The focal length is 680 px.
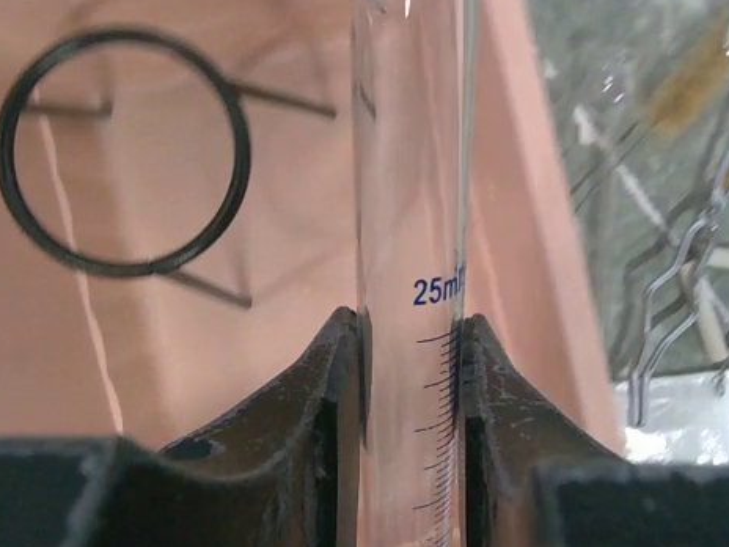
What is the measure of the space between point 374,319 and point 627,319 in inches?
10.42

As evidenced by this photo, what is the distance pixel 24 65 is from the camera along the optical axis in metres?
0.278

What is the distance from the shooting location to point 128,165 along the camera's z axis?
14.08 inches

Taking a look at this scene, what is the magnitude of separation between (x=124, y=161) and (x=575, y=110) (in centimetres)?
23.3

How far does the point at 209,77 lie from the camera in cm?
22.8

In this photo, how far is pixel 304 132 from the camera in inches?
13.79

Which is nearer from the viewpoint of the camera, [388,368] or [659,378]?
[388,368]

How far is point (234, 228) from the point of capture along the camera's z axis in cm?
35.6

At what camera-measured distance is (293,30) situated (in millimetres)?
334

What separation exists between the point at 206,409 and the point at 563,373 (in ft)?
0.675

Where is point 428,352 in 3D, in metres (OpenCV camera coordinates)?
(0.011, 0.013, 0.114)

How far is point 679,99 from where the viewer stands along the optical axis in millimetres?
338

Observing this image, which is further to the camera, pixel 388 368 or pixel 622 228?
pixel 622 228

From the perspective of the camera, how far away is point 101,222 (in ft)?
1.158

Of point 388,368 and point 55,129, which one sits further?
point 55,129

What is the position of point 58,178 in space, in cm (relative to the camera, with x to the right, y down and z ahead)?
(-14.4, -4.6, 34.0)

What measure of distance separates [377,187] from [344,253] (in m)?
0.240
